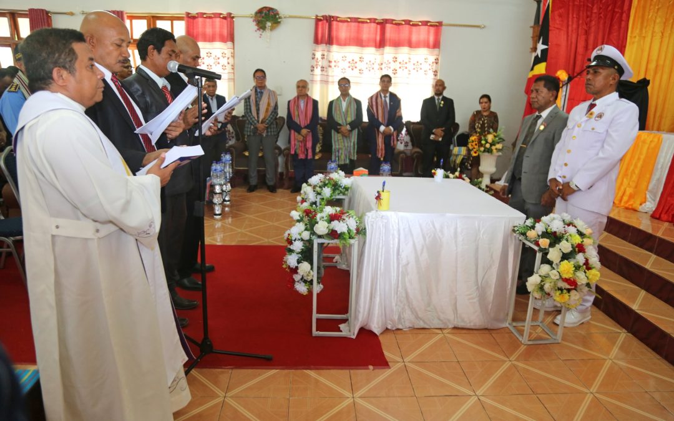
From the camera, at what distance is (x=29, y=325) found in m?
2.70

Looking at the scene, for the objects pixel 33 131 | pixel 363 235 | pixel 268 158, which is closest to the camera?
pixel 33 131

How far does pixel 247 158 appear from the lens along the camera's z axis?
23.0ft

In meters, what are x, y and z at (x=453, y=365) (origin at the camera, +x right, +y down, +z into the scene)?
(0.67, 0.89, 2.49)

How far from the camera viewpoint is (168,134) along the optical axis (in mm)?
2354

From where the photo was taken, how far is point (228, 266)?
3.77 m

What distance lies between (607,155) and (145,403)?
9.80ft

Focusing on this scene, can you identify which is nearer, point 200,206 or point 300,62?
point 200,206

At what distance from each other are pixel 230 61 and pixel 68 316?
21.9 ft

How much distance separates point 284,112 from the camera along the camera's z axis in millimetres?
7770

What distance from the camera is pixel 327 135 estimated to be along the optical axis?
23.6 ft

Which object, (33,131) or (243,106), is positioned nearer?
(33,131)

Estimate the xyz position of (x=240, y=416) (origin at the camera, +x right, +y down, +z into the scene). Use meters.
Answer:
(-0.45, 0.96, 2.02)

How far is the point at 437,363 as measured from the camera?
250 cm

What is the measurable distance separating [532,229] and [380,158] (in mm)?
4455

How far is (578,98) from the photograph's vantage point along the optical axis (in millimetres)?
6246

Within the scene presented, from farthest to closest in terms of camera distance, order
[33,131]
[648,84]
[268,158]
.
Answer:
[268,158], [648,84], [33,131]

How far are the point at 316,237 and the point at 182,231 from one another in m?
1.01

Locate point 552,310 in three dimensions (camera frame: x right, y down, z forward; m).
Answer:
(1.60, 0.74, 3.23)

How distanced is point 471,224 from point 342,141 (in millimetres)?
4320

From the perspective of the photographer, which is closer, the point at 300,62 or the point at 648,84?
the point at 648,84

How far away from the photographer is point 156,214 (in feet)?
5.08

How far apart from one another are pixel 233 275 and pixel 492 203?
210cm
